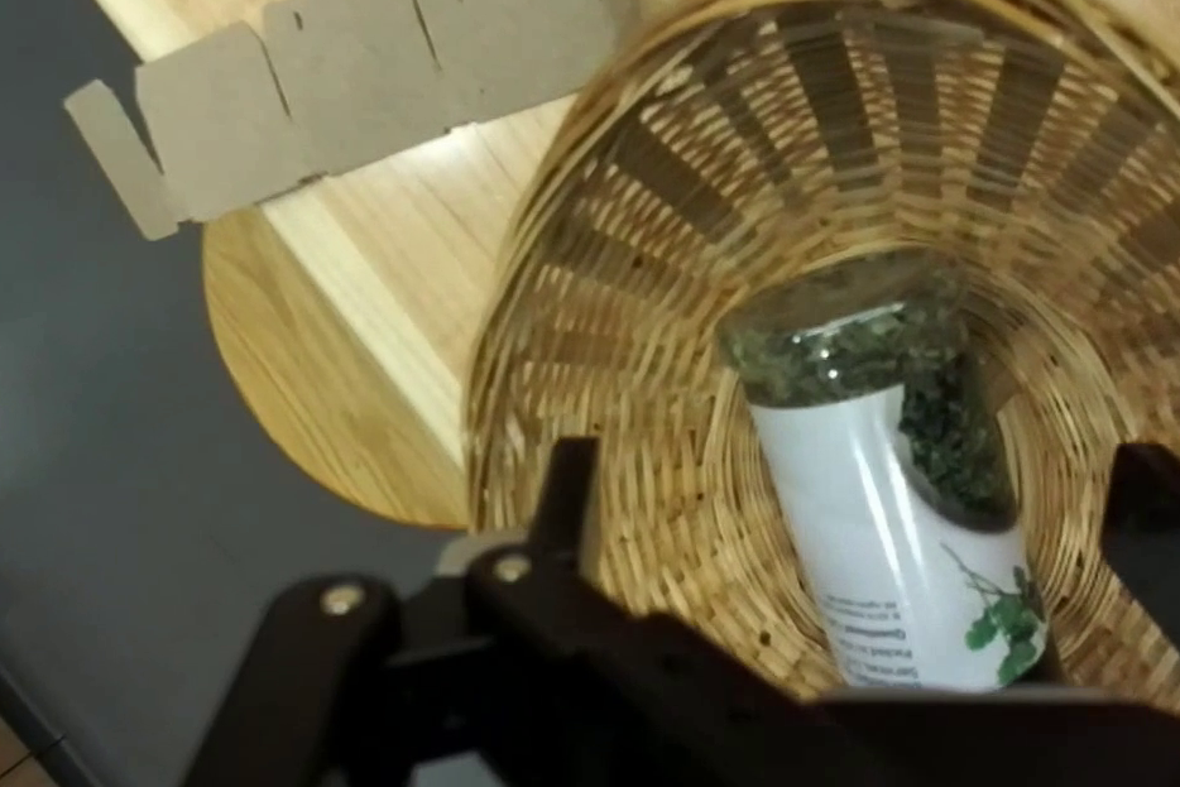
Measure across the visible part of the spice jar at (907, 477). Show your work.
Physical size ≈ 4.4 cm
Opposite edges: (783, 510), (1003, 453)
Size in pixels = √((1003 − 783)² + (510 − 453)²) = 227 px
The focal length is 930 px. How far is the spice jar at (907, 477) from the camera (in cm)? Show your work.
Depth = focal length × physical size / size in pixels = 930 × 4.4 / 227 = 18.0 cm
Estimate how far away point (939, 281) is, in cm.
17.0
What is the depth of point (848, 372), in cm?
16.9
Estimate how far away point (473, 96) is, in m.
0.23
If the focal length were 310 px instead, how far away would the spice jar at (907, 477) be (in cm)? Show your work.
Depth = focal length × physical size / size in pixels = 310 × 4.4 / 227 = 6.0 cm
